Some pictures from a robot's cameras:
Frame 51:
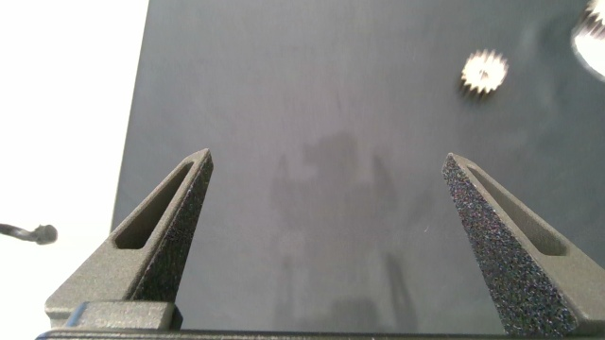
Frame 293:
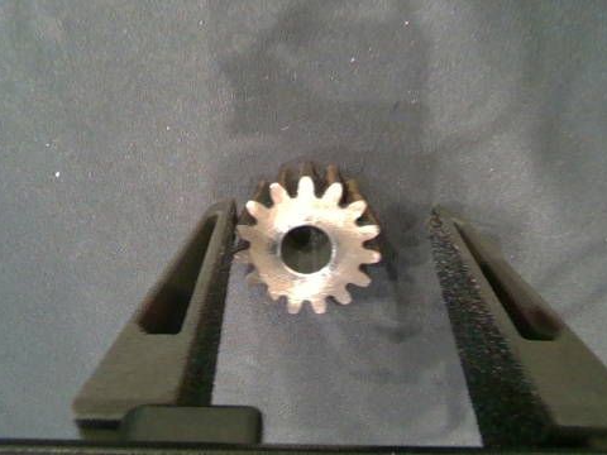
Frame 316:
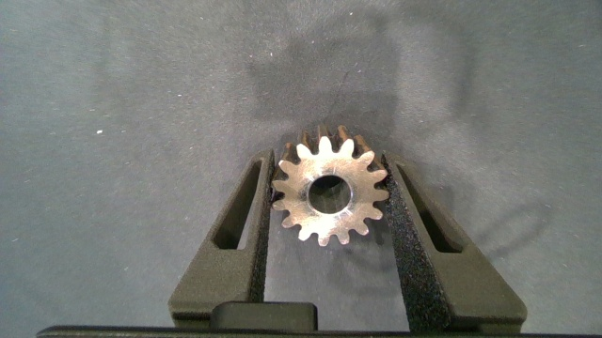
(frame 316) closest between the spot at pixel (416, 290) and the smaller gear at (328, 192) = the spot at pixel (416, 290)
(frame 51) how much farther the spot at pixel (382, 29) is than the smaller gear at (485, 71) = 6.8 cm
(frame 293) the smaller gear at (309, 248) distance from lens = 12.4 cm
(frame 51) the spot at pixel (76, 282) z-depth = 6.8 cm
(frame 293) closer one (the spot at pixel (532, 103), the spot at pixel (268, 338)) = the spot at pixel (532, 103)
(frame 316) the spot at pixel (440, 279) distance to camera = 7.0 cm
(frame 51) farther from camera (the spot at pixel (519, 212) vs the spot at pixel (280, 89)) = the spot at pixel (280, 89)
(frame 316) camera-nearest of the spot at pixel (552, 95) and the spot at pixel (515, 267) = the spot at pixel (552, 95)
